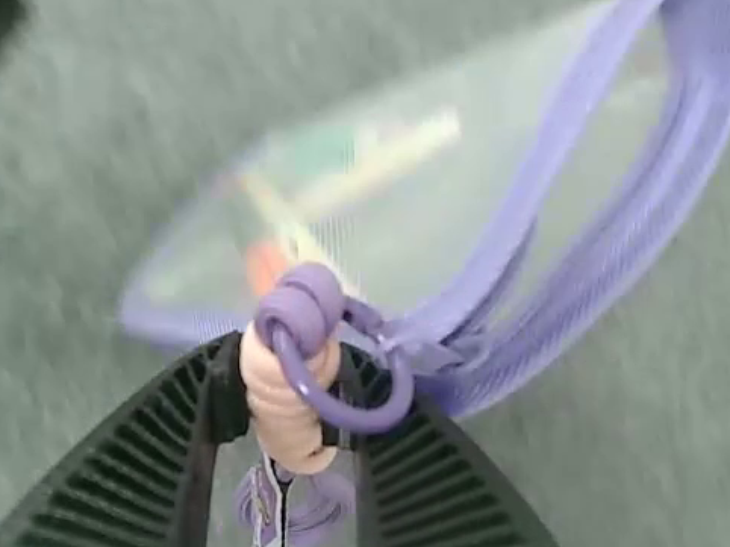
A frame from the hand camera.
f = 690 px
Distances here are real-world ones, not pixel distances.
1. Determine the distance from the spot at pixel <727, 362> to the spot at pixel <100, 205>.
roughly 31.5 cm
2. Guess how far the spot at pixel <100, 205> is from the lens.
roughly 30.0 cm
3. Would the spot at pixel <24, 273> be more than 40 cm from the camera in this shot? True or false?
false
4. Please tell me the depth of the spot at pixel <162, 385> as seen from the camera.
roughly 11.7 cm
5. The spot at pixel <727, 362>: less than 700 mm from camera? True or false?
true
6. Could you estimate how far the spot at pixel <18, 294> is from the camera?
roughly 27.8 cm
